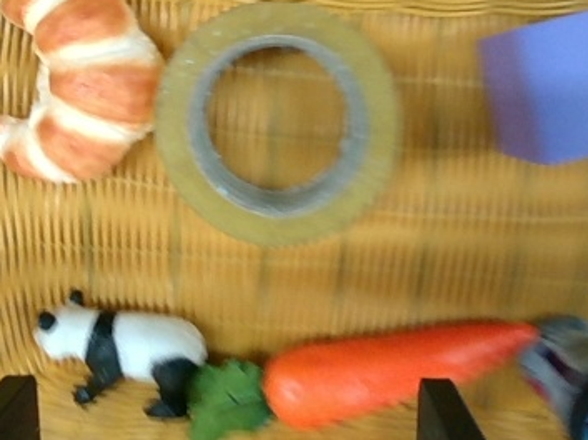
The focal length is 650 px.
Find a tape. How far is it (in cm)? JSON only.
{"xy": [254, 214], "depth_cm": 30.2}
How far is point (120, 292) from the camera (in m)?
0.358
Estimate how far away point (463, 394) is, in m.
0.356
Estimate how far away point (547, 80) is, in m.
0.272
